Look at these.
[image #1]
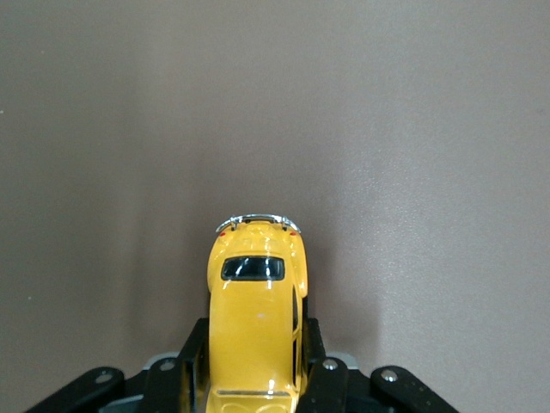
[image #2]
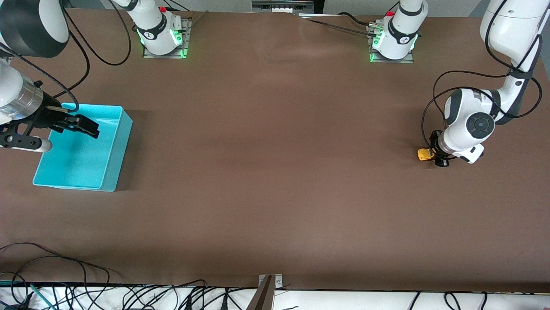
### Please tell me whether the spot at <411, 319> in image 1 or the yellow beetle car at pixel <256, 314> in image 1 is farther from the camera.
The spot at <411, 319> in image 1.

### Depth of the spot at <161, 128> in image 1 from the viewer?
17.4 cm.

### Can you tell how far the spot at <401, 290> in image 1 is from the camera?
15.7 cm.

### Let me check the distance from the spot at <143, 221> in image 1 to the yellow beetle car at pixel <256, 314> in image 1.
8.2 cm.

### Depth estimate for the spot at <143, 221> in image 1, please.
17.2 cm.

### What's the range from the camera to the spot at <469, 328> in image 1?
15.3 cm.

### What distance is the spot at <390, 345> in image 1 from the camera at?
15.6 cm.

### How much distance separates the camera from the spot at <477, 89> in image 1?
15.9 cm.

